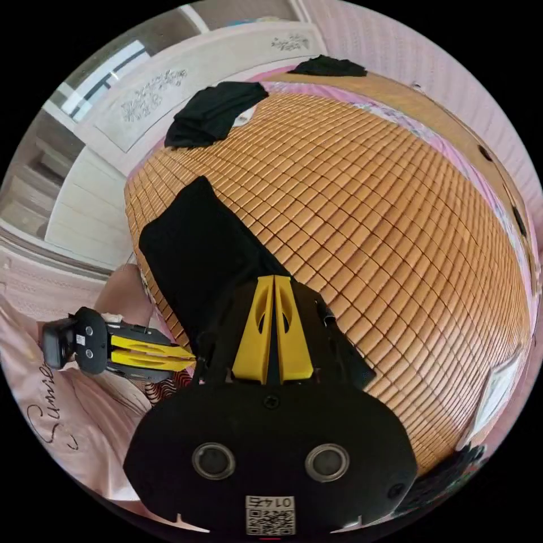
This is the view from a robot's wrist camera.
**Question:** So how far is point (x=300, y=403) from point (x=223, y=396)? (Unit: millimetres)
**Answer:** The distance is about 27 mm.

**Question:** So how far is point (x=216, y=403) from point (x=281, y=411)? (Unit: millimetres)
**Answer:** The distance is about 22 mm.

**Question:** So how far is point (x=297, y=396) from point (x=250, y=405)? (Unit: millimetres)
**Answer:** The distance is about 16 mm.

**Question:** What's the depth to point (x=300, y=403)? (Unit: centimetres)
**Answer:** That's 4.3 cm.

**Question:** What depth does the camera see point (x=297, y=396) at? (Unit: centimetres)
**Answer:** 4.5 cm from the camera.

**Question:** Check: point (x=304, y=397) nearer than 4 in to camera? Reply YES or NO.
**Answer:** YES

